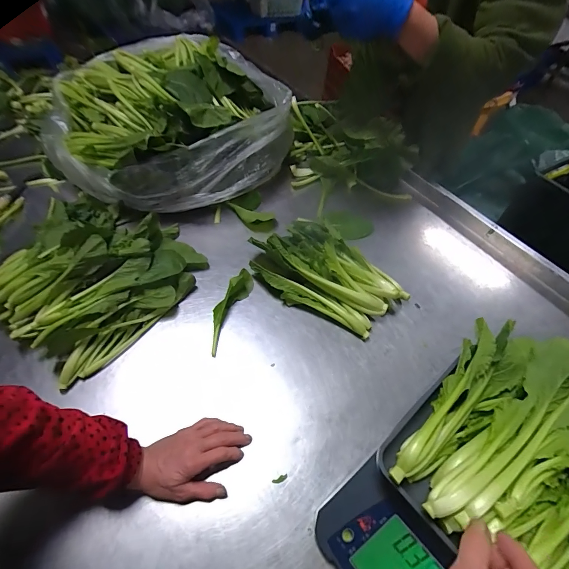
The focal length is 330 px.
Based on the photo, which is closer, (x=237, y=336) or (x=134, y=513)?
(x=134, y=513)

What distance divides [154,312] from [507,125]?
1.873m

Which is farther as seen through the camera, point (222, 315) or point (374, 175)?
point (374, 175)

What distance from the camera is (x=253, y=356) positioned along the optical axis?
58.9cm

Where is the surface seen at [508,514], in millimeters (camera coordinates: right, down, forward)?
(222, 228, 330)

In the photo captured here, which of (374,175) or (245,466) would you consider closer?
(245,466)

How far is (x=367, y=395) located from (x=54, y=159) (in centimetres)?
82.1

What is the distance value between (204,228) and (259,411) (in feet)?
1.433

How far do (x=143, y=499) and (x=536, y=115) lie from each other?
208.3 centimetres

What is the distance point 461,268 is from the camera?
740mm

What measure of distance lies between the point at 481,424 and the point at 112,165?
777 mm

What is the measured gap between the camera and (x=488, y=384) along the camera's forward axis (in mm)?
437

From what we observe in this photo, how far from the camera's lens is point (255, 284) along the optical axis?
693mm

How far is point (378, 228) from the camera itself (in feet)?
2.569

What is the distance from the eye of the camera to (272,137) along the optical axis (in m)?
0.778

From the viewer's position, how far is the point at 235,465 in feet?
1.605

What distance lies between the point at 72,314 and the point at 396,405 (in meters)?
0.547

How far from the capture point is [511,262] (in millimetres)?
763

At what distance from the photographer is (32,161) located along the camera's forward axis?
79.3 cm

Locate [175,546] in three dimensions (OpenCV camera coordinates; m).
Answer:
(-0.138, 0.333, 0.423)

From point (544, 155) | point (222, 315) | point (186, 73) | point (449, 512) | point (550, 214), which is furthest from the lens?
point (544, 155)

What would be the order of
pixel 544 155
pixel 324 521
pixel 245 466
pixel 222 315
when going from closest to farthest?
1. pixel 324 521
2. pixel 245 466
3. pixel 222 315
4. pixel 544 155

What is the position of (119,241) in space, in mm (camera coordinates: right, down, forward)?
(-313, -82, 630)
